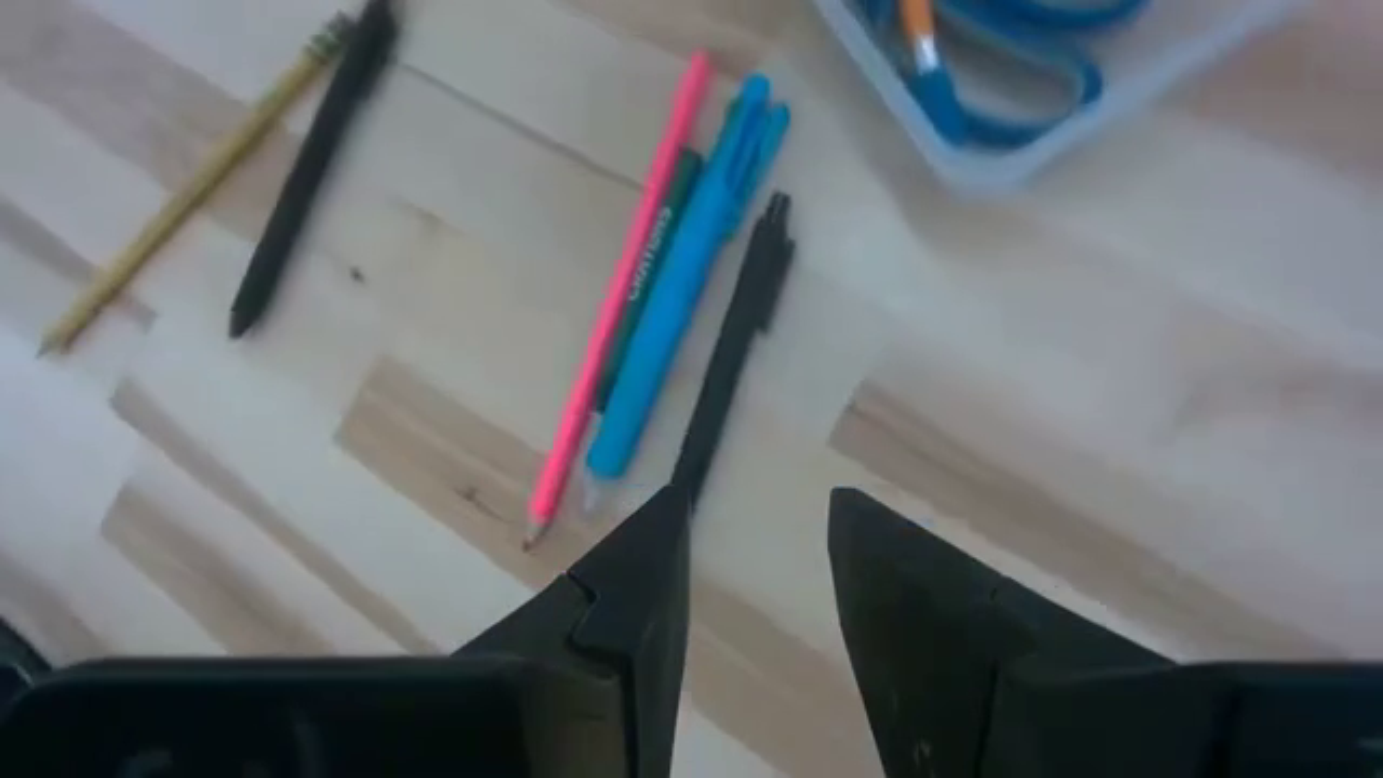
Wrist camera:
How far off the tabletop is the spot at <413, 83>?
roughly 0.0 cm
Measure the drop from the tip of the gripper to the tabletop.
roughly 10.5 cm
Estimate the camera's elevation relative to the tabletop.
roughly 21.5 cm
